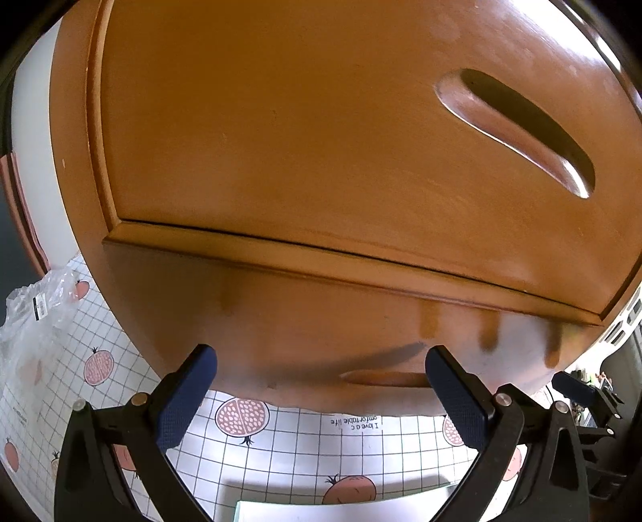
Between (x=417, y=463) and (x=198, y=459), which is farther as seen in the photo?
(x=417, y=463)

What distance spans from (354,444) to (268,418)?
11.9 cm

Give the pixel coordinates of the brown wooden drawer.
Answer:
(321, 133)

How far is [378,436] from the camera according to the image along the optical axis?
27.9cm

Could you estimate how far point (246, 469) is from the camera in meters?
0.222

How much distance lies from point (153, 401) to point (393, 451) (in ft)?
1.056

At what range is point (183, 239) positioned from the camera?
0.299ft

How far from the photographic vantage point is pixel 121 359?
0.923ft

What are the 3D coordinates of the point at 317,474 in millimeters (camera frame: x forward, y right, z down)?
(231, -3, 244)

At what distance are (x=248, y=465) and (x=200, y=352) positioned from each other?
23.5 cm

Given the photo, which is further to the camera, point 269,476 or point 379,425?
point 379,425

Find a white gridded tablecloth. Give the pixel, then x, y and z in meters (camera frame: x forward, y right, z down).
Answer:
(305,434), at (0.272, -0.019, 0.205)

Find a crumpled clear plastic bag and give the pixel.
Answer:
[36,309]

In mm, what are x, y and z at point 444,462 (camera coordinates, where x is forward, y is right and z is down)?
(246, 180, 271)

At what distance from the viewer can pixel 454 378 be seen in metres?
0.082

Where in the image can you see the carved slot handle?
[518,129]

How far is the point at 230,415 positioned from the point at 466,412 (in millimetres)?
296

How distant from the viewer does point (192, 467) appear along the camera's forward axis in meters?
0.204

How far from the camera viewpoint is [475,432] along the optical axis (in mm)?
61

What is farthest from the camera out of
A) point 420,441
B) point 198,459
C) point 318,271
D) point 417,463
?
point 420,441

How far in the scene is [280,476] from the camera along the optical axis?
0.220m
